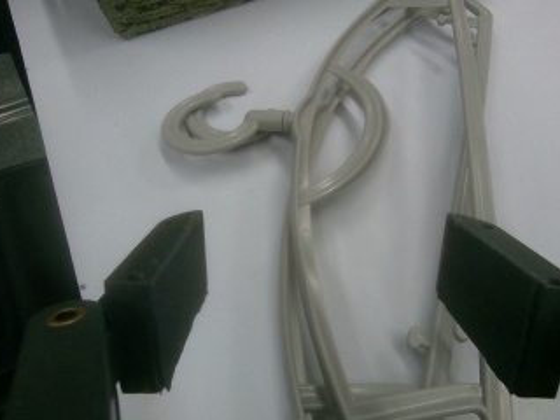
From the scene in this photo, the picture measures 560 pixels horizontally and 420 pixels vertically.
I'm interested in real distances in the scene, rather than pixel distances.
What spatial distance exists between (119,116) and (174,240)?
0.709 feet

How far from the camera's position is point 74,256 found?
20.8 cm

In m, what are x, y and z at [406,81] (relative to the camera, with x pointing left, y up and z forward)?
(-0.096, 0.097, 0.284)

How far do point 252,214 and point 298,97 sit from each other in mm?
104

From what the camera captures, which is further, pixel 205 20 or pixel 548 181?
pixel 205 20

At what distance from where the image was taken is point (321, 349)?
0.174m

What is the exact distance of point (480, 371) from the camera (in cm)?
17.0

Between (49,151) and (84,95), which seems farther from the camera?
(84,95)

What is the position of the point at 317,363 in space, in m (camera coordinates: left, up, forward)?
(-0.017, -0.070, 0.173)

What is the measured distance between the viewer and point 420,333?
0.182 metres

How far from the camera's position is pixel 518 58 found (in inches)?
11.68

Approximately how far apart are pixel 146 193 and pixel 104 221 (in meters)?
0.028

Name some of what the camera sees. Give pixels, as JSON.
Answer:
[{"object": "hangers", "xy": [308, 217]}]

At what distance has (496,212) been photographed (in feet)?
0.713

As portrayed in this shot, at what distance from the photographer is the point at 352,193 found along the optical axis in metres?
0.229

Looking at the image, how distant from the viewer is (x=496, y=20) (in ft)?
1.070

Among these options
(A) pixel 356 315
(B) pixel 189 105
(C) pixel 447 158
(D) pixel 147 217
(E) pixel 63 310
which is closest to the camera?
(E) pixel 63 310

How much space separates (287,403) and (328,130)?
0.168 m
